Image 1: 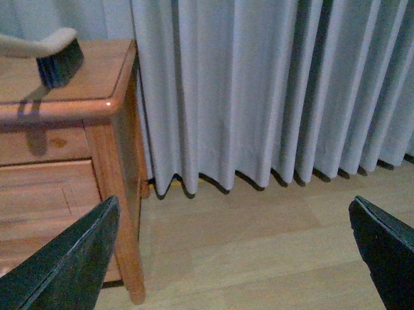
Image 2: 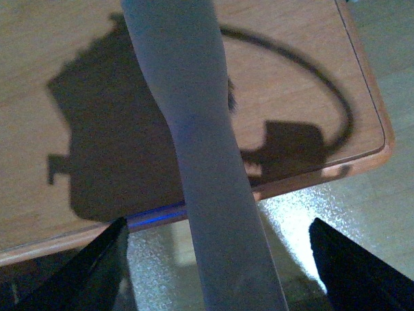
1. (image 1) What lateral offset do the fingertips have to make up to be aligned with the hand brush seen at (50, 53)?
Left 242 mm
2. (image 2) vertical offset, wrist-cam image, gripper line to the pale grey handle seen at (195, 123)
Up 34 mm
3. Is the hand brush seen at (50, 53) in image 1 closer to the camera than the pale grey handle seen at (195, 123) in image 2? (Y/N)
N
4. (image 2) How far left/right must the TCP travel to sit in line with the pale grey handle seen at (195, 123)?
Left 8 mm
